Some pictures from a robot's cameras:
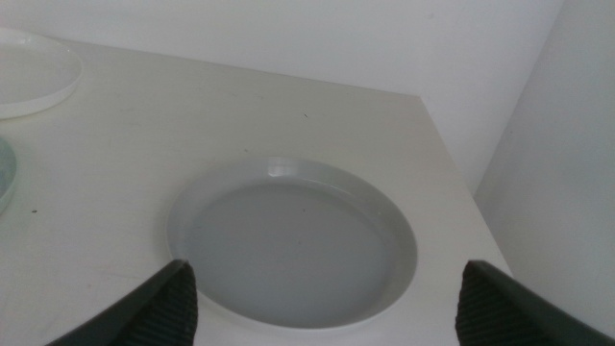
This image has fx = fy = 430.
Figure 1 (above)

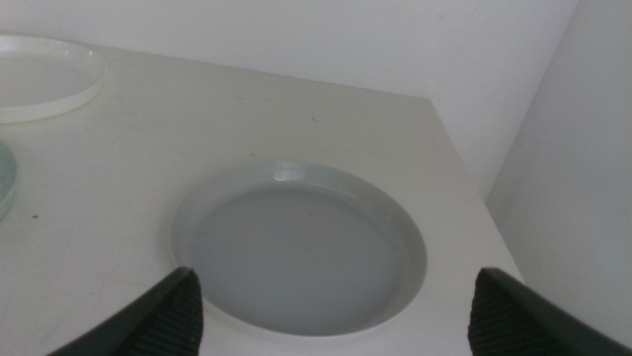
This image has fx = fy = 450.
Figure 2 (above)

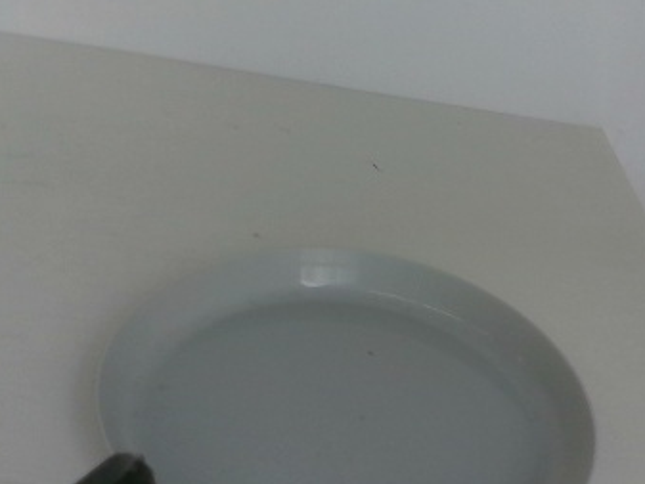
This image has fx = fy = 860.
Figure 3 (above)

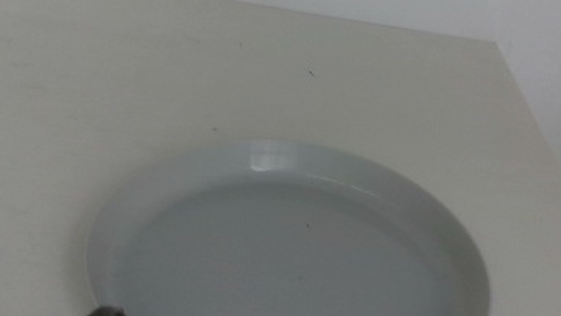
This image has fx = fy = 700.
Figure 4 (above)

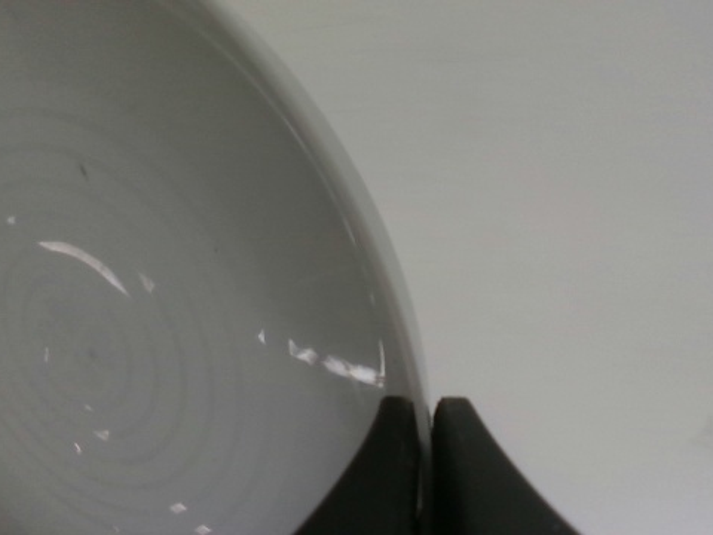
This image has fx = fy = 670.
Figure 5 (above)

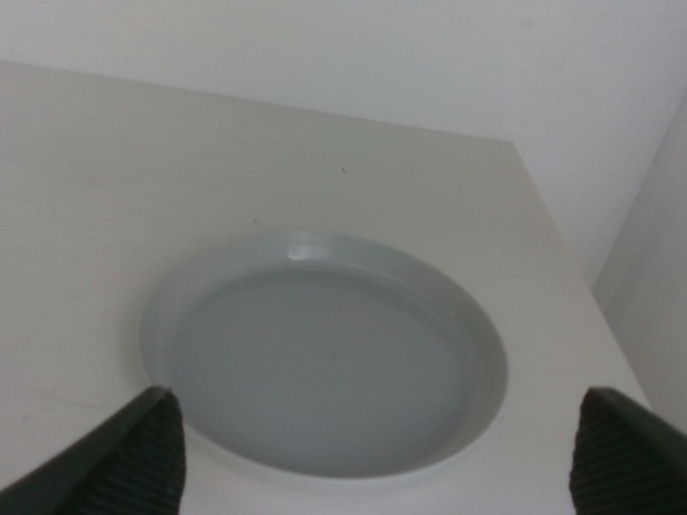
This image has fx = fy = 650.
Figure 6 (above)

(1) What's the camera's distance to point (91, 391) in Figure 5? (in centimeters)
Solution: 15.9cm.
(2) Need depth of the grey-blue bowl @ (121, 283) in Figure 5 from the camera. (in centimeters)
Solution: Approximately 14.8cm.
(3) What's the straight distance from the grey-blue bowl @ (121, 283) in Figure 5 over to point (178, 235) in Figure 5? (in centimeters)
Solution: roughly 1.8cm
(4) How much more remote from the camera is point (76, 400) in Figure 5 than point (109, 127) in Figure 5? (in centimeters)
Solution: Approximately 2.1cm.
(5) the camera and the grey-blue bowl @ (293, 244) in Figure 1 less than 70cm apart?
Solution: yes
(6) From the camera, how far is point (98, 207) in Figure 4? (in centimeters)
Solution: The camera is 36.9cm from point (98, 207) in Figure 4.
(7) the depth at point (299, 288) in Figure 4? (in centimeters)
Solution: Around 33.4cm.
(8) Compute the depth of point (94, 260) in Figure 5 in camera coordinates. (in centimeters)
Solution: The camera is 14.9cm from point (94, 260) in Figure 5.
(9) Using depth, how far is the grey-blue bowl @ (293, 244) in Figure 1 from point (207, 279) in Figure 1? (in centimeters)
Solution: Approximately 7.2cm.
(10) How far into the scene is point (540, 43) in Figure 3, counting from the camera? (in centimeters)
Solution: Roughly 60.6cm from the viewpoint.
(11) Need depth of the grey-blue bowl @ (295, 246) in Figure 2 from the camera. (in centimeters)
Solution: 34.1cm or so.
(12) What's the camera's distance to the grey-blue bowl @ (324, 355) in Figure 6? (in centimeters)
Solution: Looks like 33.9cm.
